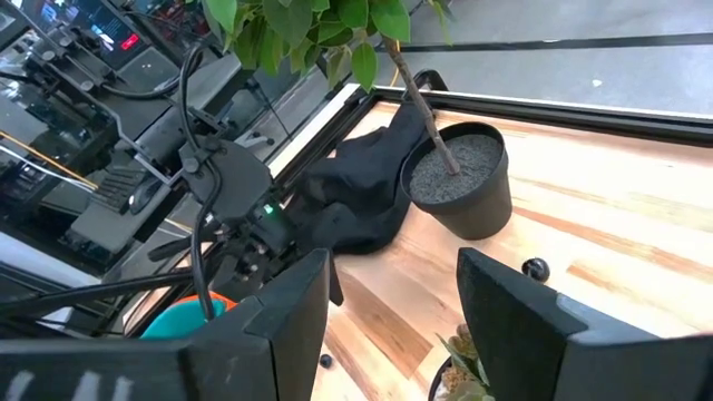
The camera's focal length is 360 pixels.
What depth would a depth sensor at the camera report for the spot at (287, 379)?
approx. 6.7 cm
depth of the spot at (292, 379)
approx. 7.1 cm
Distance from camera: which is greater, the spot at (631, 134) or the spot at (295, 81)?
the spot at (295, 81)
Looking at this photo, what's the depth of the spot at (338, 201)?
approx. 58.7 cm
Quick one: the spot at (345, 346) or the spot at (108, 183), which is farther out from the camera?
the spot at (108, 183)
